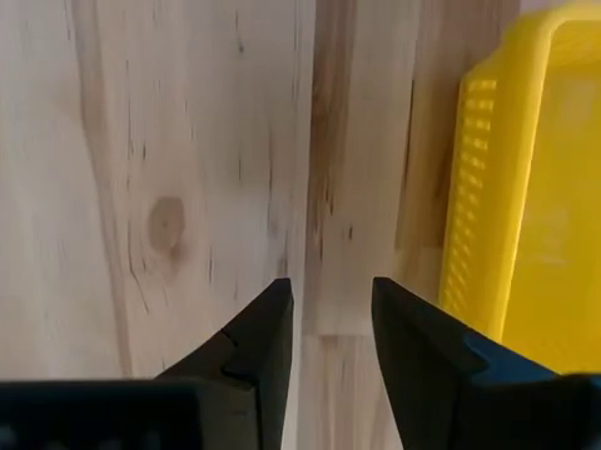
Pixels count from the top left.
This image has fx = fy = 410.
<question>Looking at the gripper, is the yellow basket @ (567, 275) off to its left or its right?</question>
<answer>right</answer>
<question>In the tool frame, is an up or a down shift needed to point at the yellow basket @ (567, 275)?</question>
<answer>down</answer>
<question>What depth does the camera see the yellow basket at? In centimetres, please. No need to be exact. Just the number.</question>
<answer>21</answer>
